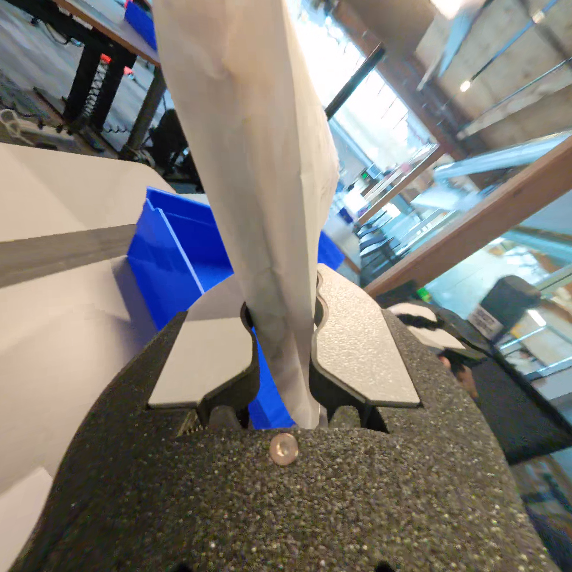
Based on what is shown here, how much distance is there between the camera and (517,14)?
2.57m

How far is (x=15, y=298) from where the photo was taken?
0.21 meters

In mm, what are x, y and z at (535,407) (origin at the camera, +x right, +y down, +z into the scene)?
(589, 288, 567)

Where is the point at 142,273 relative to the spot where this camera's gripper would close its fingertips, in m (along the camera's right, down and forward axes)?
(-0.172, -0.006, 0.145)

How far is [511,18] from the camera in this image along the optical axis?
2.66 meters

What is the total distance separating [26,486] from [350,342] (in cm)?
22.5

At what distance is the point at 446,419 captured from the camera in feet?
0.19

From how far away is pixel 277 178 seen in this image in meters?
0.07

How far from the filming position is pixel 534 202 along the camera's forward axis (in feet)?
4.07

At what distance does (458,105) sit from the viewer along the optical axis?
15.085 feet

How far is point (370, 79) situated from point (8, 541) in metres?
6.70

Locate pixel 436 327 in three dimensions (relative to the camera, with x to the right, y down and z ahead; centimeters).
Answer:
(20.4, 5.6, 32.5)

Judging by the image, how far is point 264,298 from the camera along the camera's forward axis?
0.297 ft

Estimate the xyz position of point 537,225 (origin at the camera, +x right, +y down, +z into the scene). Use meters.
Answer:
(3.166, -0.760, 3.023)

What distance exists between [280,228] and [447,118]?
6683 mm

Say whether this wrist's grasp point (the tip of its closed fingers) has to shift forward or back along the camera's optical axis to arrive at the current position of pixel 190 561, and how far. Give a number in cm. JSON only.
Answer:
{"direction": "back", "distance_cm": 10.7}

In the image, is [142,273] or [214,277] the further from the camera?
[214,277]

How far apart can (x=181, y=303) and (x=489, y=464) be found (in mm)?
241

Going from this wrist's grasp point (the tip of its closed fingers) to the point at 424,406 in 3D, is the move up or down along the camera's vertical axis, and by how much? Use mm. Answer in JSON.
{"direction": "down", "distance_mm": 40}

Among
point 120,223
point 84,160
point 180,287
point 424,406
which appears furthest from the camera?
point 84,160

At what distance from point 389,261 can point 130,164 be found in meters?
2.25

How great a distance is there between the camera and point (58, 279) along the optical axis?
23.9cm

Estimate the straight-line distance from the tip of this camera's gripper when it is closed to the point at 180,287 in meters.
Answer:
0.14

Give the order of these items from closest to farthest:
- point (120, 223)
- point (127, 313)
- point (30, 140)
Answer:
point (127, 313), point (120, 223), point (30, 140)

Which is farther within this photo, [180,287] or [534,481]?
[534,481]

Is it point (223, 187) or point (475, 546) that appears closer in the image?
point (475, 546)

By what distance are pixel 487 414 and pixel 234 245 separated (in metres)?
0.83
